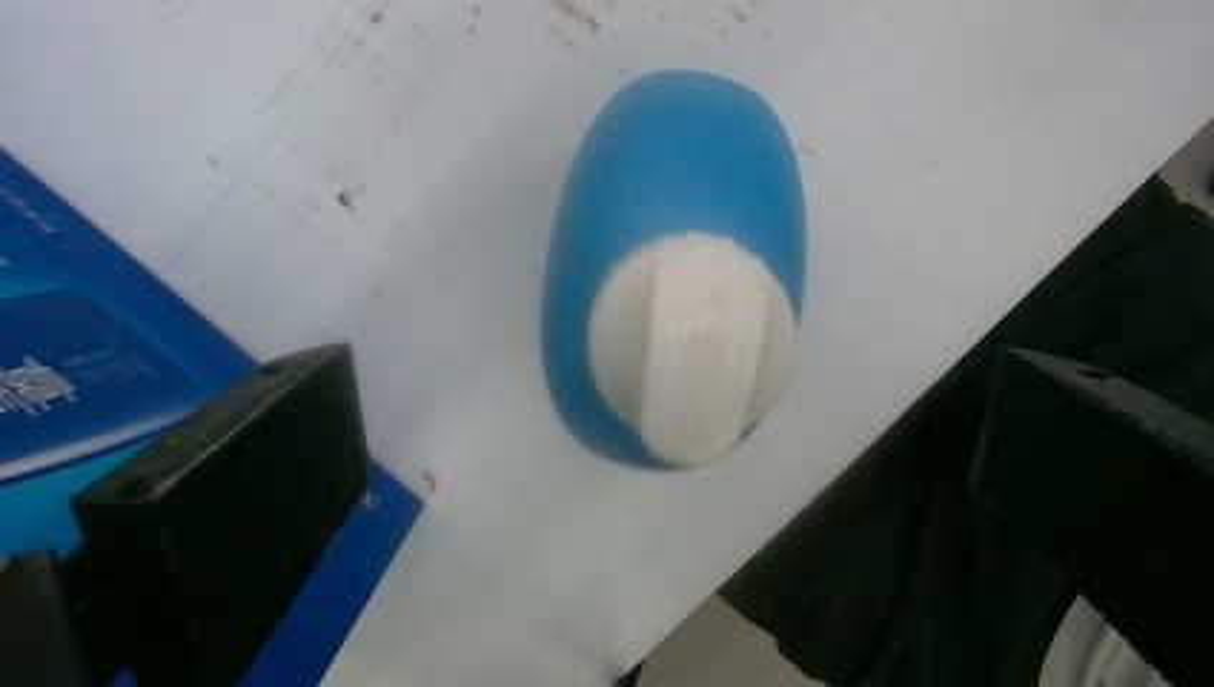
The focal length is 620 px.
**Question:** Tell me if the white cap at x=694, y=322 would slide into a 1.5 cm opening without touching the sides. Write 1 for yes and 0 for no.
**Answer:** 0

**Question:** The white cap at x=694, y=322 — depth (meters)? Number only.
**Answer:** 0.090

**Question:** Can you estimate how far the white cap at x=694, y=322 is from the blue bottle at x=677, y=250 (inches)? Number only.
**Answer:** 0.5

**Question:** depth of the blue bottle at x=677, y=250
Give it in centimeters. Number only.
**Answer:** 9.5

